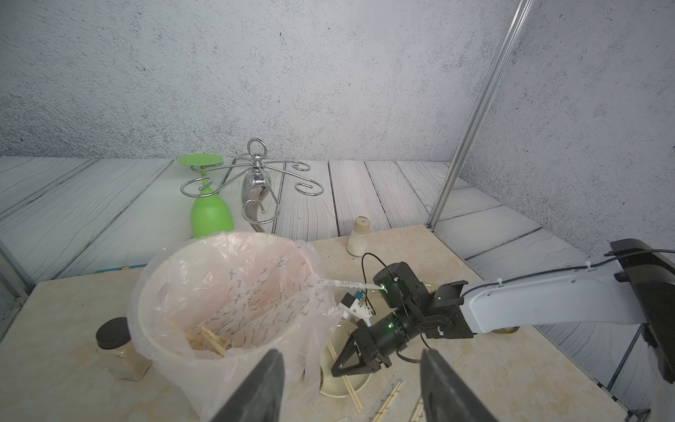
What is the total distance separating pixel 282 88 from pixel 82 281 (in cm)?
58.1

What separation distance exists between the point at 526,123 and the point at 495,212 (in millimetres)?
262

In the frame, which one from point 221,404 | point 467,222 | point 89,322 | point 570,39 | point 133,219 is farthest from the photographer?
point 467,222

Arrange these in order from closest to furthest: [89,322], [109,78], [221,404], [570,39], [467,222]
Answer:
[221,404]
[109,78]
[89,322]
[570,39]
[467,222]

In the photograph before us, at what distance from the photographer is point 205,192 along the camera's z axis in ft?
1.485

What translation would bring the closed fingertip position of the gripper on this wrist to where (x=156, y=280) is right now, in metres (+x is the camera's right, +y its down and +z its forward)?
(-0.218, 0.010, 0.176)

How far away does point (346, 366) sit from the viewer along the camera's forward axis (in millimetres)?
432

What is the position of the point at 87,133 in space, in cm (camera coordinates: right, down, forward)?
(-46.7, -15.4, 42.7)

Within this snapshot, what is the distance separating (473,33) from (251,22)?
58.1 cm

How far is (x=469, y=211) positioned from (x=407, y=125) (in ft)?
1.277

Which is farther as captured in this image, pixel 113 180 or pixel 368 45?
pixel 368 45

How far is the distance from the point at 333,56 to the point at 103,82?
0.422 metres

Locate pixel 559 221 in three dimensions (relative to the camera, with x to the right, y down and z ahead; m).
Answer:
(0.589, -0.008, 0.649)

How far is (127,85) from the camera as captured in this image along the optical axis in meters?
0.413

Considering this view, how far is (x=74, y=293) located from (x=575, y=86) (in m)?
1.228

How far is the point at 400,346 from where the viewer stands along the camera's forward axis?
0.421m

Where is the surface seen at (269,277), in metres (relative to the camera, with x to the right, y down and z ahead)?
(-0.108, 0.072, 0.332)

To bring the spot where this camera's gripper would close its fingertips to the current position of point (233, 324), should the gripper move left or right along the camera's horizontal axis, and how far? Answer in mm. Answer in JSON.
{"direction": "left", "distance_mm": 145}

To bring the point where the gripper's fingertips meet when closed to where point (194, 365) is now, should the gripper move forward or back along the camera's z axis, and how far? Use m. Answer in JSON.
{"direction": "forward", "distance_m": 0.116}

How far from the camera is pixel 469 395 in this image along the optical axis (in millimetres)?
68

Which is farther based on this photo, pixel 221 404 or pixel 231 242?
pixel 231 242

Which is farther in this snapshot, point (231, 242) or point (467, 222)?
point (467, 222)

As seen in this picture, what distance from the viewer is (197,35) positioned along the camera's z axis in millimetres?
415

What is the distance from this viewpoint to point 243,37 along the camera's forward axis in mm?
441

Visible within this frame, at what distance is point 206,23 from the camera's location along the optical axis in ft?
1.349

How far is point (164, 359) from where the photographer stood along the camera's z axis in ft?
0.703

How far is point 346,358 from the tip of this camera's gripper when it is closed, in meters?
0.384
